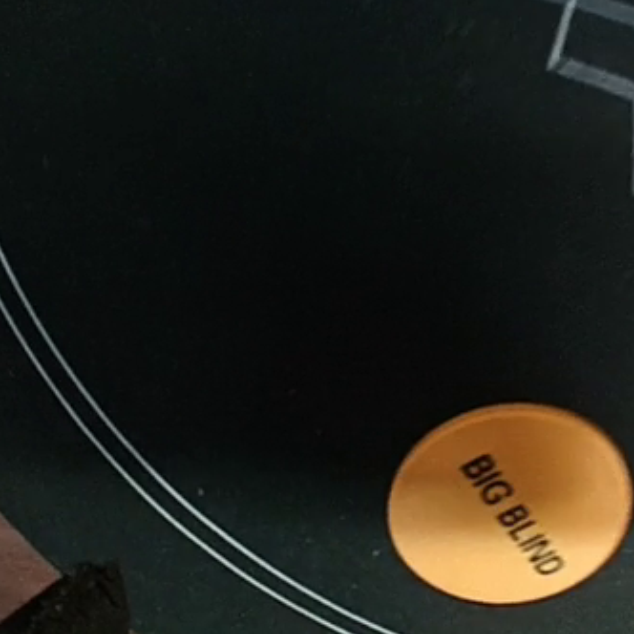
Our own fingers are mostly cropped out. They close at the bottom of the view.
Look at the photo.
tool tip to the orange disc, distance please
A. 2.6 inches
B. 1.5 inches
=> B
